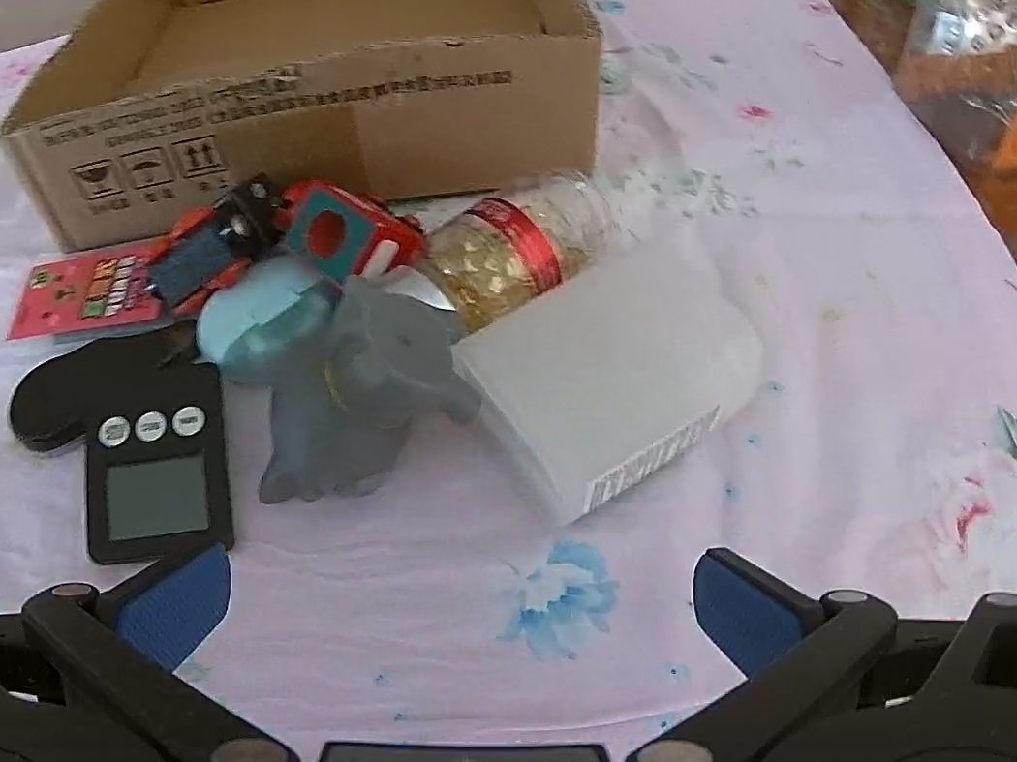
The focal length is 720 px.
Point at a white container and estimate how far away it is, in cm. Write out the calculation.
Position in the image: (614, 371)
Edge pixels: (562, 284), (670, 460)
Apparent size = √((670 − 562)² + (460 − 284)²) = 206 px
True size ≈ 6.5 cm
Distance from the camera = focal length × true size / apparent size = 720 × 6.5 / 206 = 22.7 cm
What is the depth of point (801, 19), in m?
0.41
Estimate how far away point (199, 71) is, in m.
0.37
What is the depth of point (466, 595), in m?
0.21
